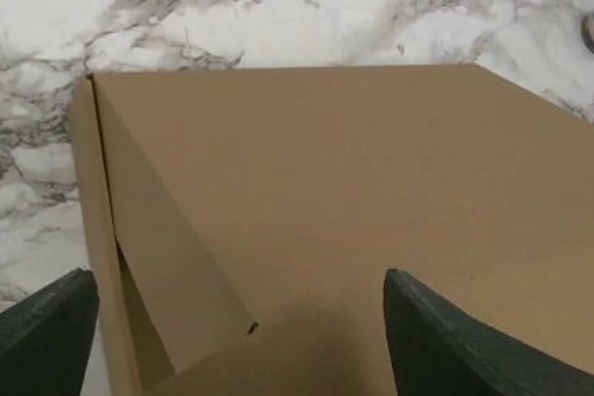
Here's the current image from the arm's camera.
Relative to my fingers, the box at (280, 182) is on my right.
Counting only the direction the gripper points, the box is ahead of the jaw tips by 2.6 inches.
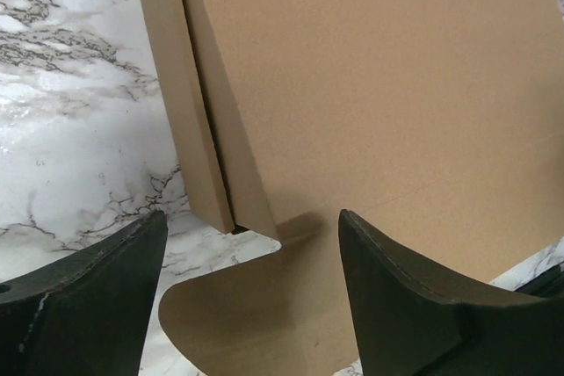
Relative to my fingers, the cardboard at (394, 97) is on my right.
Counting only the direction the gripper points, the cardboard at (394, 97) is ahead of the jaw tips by 2.4 inches.
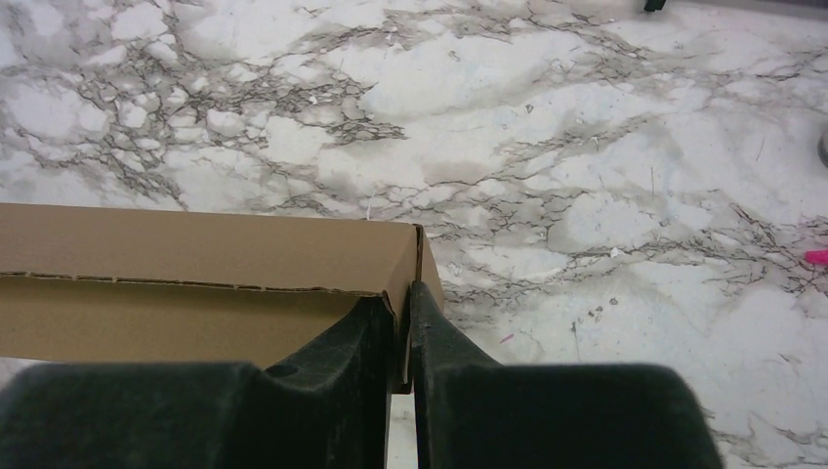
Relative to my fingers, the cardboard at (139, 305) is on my left.
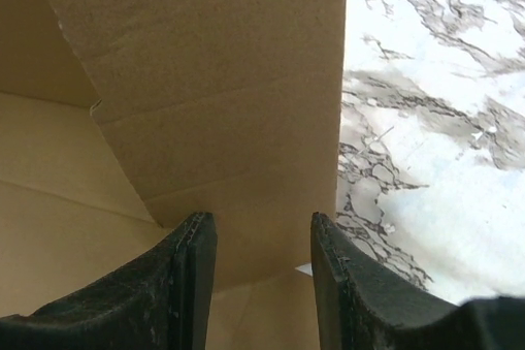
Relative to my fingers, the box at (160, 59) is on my left.
